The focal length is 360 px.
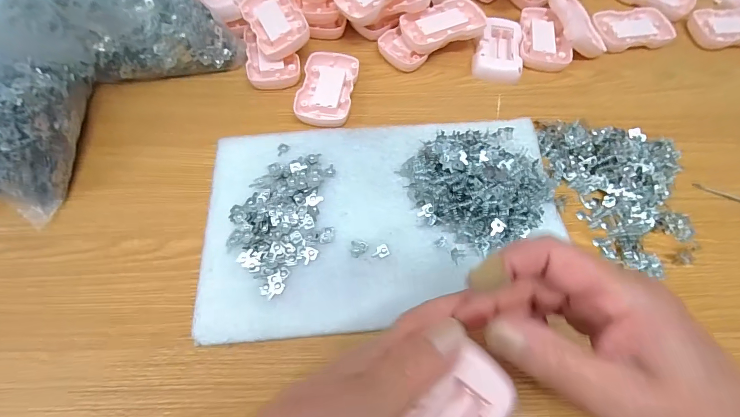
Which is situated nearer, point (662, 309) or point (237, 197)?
point (662, 309)

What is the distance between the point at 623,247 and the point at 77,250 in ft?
1.541

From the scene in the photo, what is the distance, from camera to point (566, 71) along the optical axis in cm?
41.3

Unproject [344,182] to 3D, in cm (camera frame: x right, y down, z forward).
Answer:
(-2.3, -2.3, 32.6)

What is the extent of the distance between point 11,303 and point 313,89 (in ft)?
1.030

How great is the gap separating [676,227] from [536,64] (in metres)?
0.216

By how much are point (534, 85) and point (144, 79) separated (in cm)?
42.0

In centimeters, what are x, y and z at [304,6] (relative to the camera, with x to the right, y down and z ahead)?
(-7.3, -22.4, 39.9)

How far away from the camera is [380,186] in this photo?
1.070 feet

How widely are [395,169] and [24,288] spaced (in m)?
0.321

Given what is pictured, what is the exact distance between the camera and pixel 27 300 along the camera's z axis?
0.943ft

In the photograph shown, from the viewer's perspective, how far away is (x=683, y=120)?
39.3 centimetres

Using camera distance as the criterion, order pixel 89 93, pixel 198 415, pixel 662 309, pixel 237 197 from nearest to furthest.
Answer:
pixel 662 309 < pixel 198 415 < pixel 237 197 < pixel 89 93

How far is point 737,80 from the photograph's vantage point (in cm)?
41.9

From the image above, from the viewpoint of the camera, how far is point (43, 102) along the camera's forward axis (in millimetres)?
302

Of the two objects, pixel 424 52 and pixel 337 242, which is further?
pixel 424 52

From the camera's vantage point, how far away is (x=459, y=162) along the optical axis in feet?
1.023

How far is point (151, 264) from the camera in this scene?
0.988 ft

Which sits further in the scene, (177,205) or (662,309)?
(177,205)

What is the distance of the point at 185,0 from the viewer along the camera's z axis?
339 millimetres

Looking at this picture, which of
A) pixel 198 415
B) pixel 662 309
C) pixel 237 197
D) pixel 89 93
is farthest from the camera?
pixel 89 93

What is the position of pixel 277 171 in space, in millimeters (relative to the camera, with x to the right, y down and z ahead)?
(-84, -33, 328)
